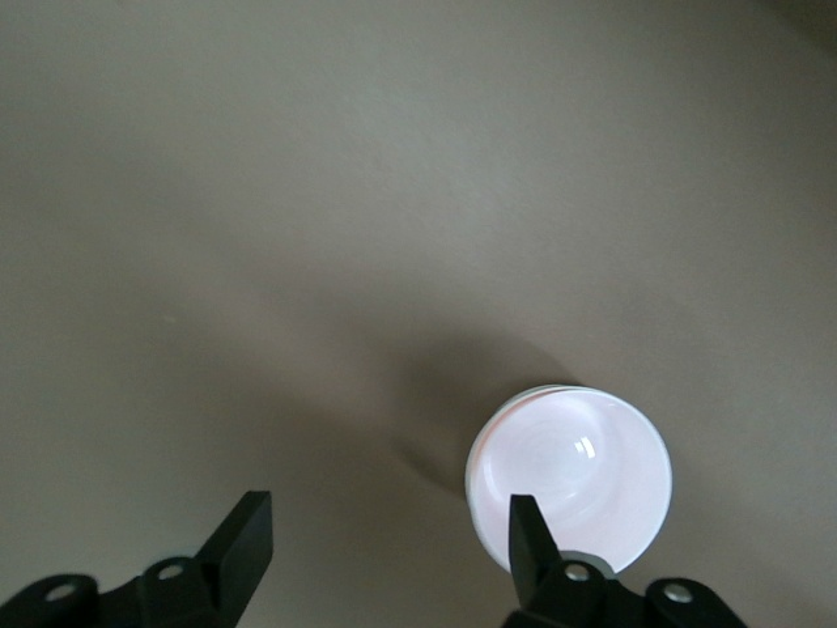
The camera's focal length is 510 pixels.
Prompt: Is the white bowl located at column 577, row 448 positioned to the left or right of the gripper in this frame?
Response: right

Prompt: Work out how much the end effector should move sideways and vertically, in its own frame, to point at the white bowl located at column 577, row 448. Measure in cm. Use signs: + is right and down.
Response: 11.6, 4.2

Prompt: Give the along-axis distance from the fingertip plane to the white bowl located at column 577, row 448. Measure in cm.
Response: 18.0

